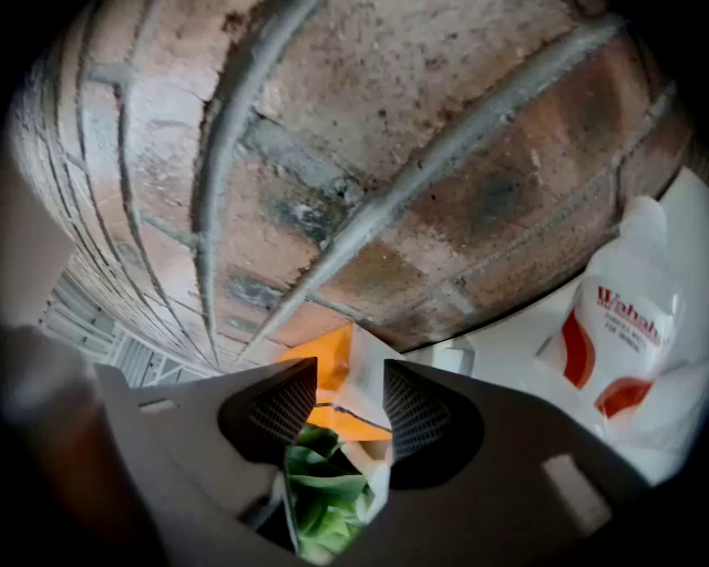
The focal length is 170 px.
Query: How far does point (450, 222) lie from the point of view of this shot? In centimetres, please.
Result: About 6.1 cm
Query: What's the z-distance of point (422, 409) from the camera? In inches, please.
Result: About 2.3 in
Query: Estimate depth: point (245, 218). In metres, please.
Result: About 0.065 m
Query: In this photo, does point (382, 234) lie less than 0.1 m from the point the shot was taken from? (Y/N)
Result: Y
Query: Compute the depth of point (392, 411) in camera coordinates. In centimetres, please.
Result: About 8.3 cm
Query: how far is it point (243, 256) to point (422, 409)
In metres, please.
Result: About 0.119 m
